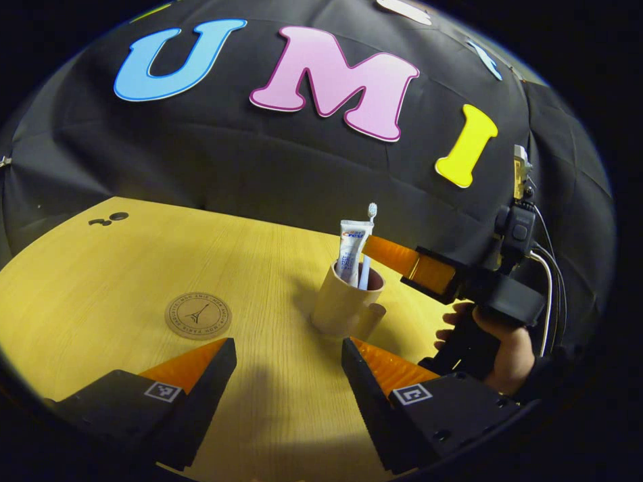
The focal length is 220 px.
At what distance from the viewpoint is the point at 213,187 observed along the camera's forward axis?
48.7 cm

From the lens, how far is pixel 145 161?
38.4 cm

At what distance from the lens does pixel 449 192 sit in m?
0.565

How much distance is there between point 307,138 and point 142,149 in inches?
16.71

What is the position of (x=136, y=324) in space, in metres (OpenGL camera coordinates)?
(-0.226, -0.119, -0.176)

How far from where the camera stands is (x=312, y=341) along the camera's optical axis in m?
0.265

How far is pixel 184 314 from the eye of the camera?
0.749 feet

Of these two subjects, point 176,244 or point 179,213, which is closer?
point 176,244

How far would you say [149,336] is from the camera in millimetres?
172

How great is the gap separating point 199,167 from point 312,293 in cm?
42.6

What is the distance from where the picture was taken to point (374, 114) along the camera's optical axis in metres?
0.421

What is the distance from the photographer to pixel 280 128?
420 millimetres

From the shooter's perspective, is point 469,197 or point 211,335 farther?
point 469,197

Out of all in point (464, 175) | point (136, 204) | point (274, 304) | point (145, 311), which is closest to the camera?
point (145, 311)

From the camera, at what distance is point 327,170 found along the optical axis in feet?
1.650

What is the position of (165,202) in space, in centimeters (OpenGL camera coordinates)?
(-43.0, 12.9, -48.4)

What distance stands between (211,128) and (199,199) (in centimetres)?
22.1

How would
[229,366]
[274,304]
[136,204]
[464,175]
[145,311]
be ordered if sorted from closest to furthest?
[229,366]
[145,311]
[274,304]
[136,204]
[464,175]

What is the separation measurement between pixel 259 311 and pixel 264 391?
0.134 m

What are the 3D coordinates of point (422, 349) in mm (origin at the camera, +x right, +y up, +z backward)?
(186, -212, -307)

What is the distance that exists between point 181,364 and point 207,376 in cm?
2.0

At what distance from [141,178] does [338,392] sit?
2.244 ft
